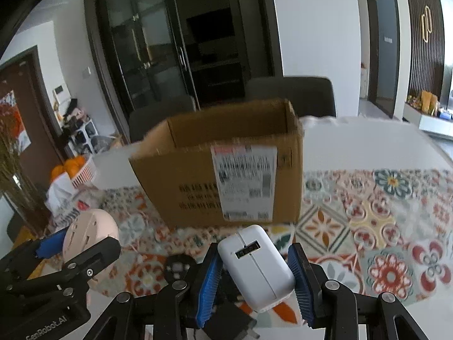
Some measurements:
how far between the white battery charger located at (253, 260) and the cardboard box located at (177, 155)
17.5cm
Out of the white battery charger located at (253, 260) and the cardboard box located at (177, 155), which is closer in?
the white battery charger
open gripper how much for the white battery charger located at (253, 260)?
2.7cm
